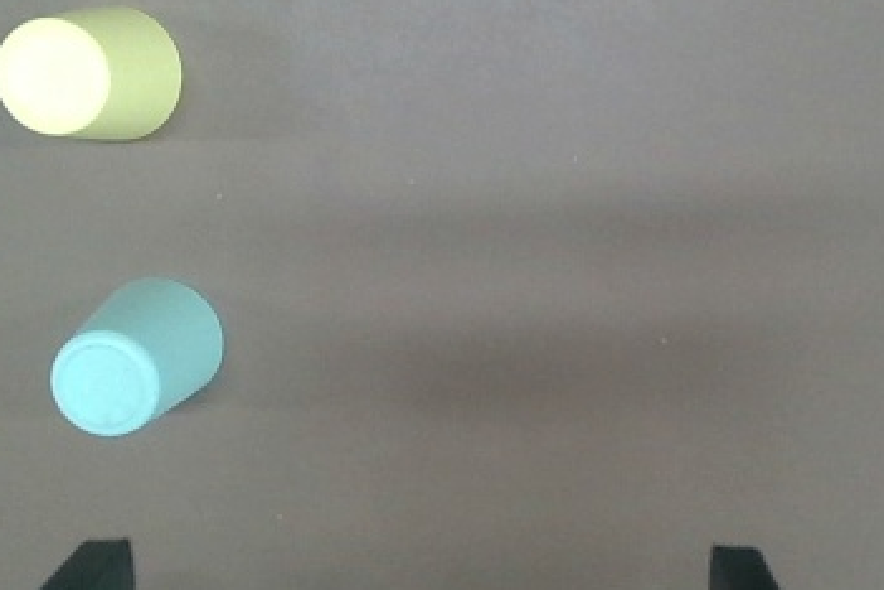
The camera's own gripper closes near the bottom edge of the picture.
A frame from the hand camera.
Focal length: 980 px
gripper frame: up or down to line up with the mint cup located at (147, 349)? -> down
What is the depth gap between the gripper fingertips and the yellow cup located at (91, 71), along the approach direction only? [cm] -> 31.9 centimetres
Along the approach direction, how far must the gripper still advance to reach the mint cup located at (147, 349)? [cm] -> 33.3 centimetres
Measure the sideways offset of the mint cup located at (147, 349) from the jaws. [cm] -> left: 16.5 centimetres
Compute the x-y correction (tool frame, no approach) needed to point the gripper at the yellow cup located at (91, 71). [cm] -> left: 18.2 centimetres, up: 9.2 centimetres
